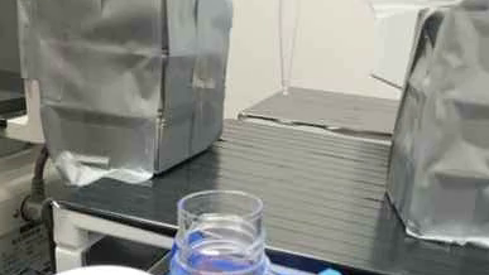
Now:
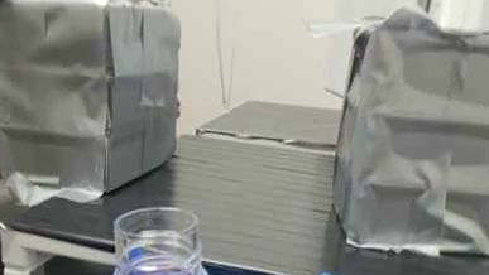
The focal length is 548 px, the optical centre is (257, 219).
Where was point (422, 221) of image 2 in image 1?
[488, 213]
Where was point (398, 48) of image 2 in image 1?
[475, 29]
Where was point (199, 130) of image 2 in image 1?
[241, 114]
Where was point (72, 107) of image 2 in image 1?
[125, 87]
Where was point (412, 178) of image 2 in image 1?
[481, 168]
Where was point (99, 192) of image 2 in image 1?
[149, 174]
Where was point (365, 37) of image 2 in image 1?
[437, 17]
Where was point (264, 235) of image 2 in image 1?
[319, 222]
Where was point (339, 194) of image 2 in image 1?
[396, 183]
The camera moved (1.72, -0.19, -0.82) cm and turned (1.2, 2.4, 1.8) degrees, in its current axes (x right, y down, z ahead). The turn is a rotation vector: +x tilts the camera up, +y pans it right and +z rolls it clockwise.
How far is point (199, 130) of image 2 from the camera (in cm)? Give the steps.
Match in image 1: (241, 114)
Lens distortion: small
Corrected for the turn = (241, 114) rotated by (-1.2, -2.4, -1.8) degrees = (215, 127)
Parallax in x = 215 - 199 = 16 px
Pixels from centre = 215 - 257 = -42 px
Depth = (focal length × move right - pixels from centre × move ahead) / parallax = (548 × 1.72 - (-42) × (-0.82)) / 16 = (942.56 - 34.44) / 16 = 908.12 / 16 = 56.8 cm
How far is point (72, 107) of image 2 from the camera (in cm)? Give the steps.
Match in image 1: (125, 87)
Lens distortion: small
Corrected for the turn = (125, 87) rotated by (-1.2, -2.4, -1.8) degrees = (97, 102)
Parallax in x = 97 - 72 = 25 px
Pixels from centre = 97 - 257 = -160 px
Depth = (focal length × move right - pixels from centre × move ahead) / parallax = (548 × 1.72 - (-160) × (-0.82)) / 25 = (942.56 - 131.2) / 25 = 811.36 / 25 = 32.5 cm
